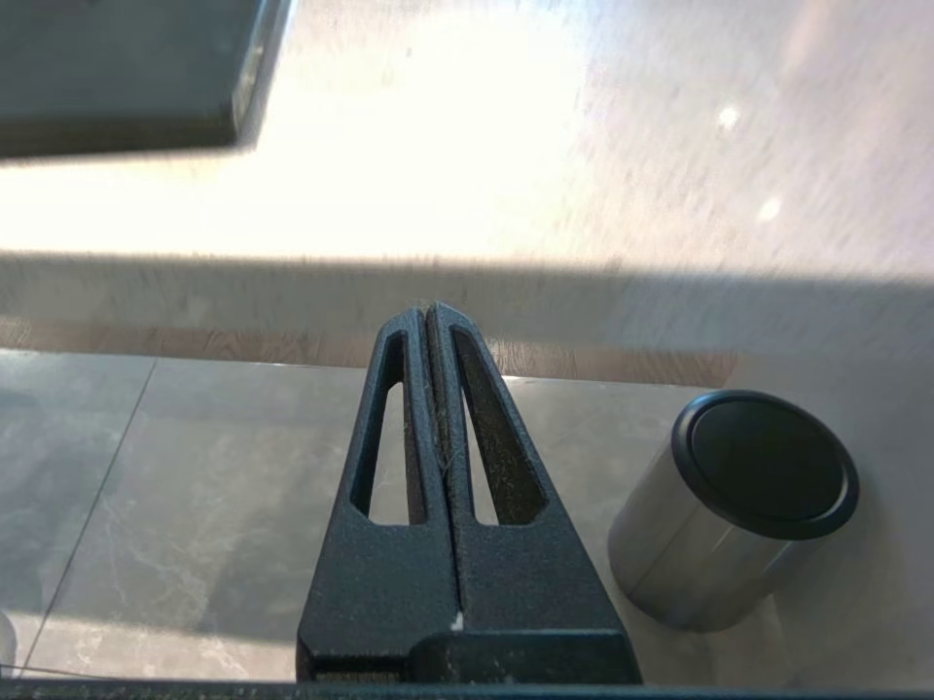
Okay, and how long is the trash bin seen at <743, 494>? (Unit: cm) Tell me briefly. The physical length of the trash bin seen at <743, 494> comes to roughly 35.2 centimeters.
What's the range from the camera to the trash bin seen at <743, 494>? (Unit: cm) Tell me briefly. The trash bin seen at <743, 494> sits 69.2 centimeters from the camera.
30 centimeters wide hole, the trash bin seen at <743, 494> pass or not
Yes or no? Yes.
